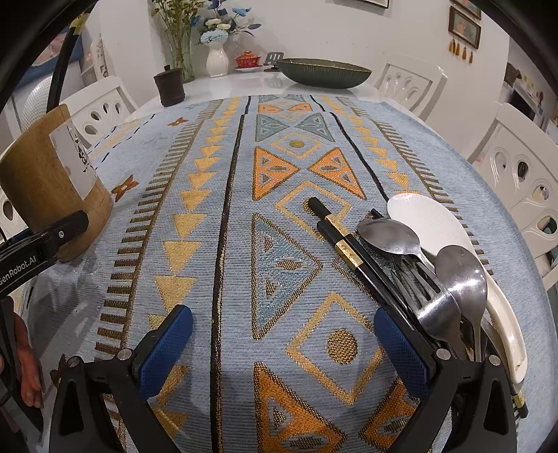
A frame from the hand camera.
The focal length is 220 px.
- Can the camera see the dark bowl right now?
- yes
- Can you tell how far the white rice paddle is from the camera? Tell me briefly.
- 140mm or so.
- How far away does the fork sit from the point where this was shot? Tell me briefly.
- 94mm or so.
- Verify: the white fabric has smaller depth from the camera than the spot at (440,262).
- This photo doesn't show any white fabric.
